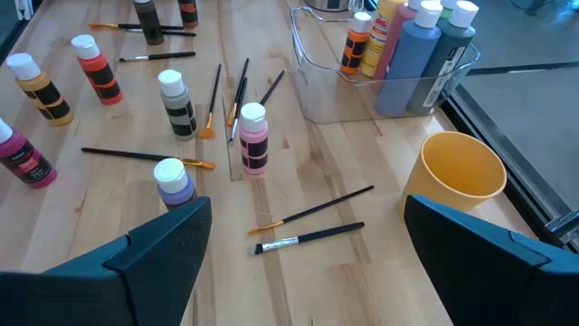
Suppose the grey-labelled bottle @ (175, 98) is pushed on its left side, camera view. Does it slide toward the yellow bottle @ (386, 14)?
Yes.
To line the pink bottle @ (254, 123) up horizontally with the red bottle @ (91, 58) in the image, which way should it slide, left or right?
Left.
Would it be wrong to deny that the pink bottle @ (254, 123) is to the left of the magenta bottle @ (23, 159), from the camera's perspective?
No.
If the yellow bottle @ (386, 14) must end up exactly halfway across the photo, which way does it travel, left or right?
Left.
